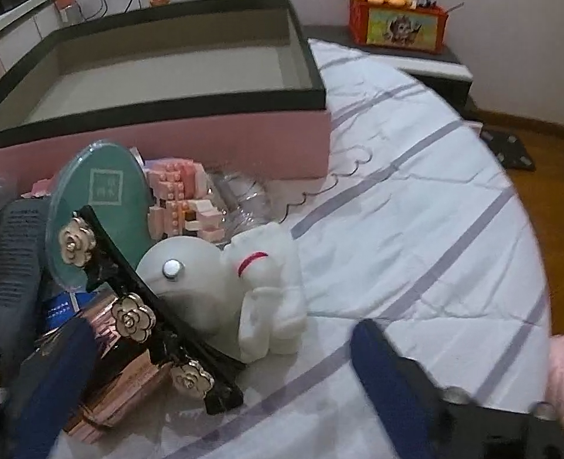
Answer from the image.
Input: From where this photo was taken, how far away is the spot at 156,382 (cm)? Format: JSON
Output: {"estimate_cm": 12.5}
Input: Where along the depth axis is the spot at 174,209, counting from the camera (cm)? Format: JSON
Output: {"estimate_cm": 15.5}
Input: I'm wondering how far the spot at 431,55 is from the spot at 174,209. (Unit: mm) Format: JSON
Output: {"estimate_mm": 1237}
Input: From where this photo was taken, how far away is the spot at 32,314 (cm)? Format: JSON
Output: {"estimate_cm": 13.8}
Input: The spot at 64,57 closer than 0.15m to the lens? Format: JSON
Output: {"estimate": false}
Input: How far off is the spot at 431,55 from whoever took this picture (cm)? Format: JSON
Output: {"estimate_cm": 107.6}
